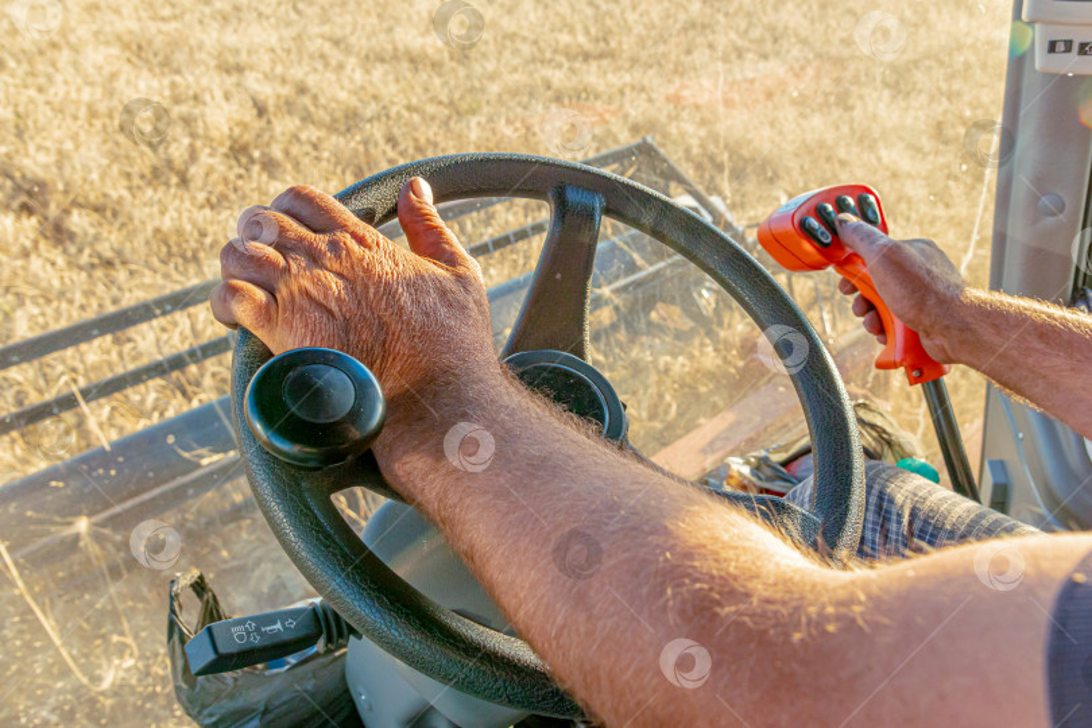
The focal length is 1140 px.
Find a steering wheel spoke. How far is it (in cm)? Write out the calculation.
Pixel: (561, 278)
Edges: (543, 348), (583, 189)
Size in the image = √((583 - 543)² + (348 - 189)²) = 164 px
Real size ≈ 10.7 cm
Depth = focal length × real size / size in the image = 1140 × 10.7 / 164 = 74.4 cm
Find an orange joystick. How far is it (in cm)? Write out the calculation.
Pixel: (825, 250)
Edges: (794, 197), (932, 380)
Size in the image = √((932 - 794)² + (380 - 197)²) = 229 px
Real size ≈ 17.3 cm
Depth = focal length × real size / size in the image = 1140 × 17.3 / 229 = 86.1 cm
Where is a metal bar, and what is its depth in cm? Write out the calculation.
Pixel: (949, 438)
Edges: (930, 382), (971, 499)
Size in the image = √((971 - 930)² + (499 - 382)²) = 124 px
Real size ≈ 10.3 cm
Depth = focal length × real size / size in the image = 1140 × 10.3 / 124 = 94.7 cm
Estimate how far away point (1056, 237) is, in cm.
96.7
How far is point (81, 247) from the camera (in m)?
1.291
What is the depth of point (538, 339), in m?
0.748
